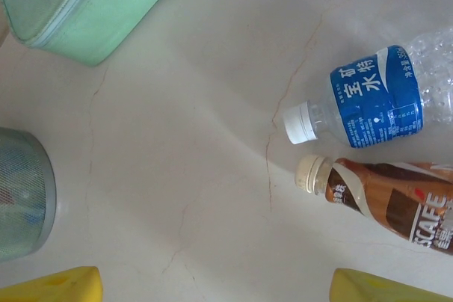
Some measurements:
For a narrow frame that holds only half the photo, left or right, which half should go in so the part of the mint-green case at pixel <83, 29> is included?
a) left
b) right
a)
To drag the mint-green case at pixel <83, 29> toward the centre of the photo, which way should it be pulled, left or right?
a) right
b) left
a)
